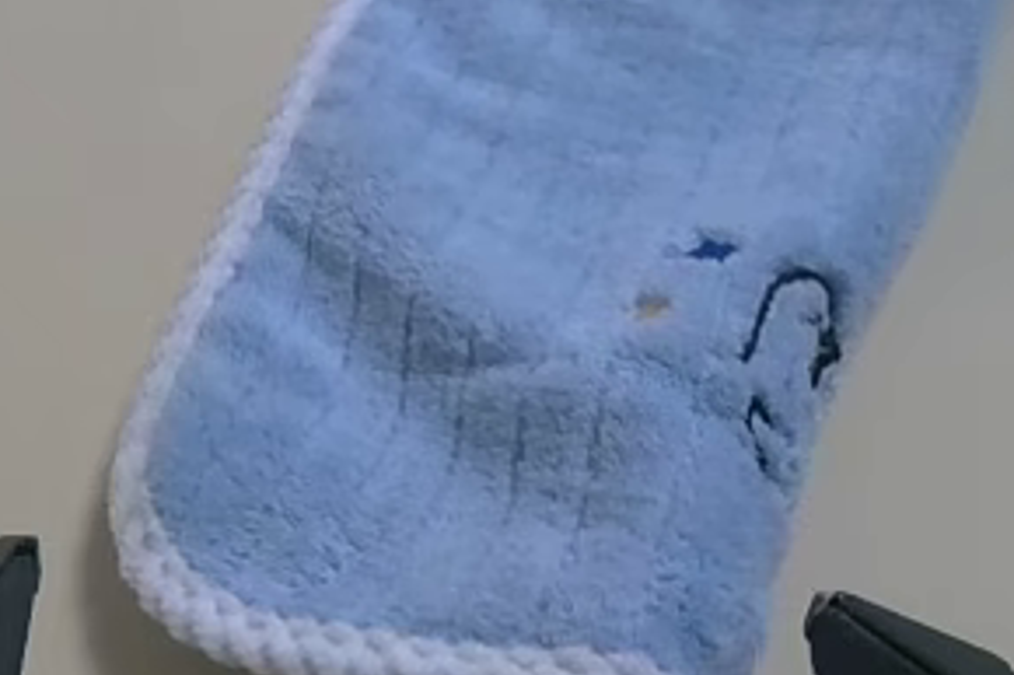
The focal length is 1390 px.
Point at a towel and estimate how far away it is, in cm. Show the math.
Location: (571, 222)
Edges: (310, 50), (888, 271)
Span in the image = sqrt((888 - 310)^2 + (271 - 50)^2) = 619 px
Actual span ≈ 11.5 cm
Distance from the camera = focal length * actual span / span in the image = 1390 * 11.5 / 619 = 25.8 cm
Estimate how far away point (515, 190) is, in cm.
24.7
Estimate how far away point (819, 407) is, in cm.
21.9
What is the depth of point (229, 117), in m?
0.27
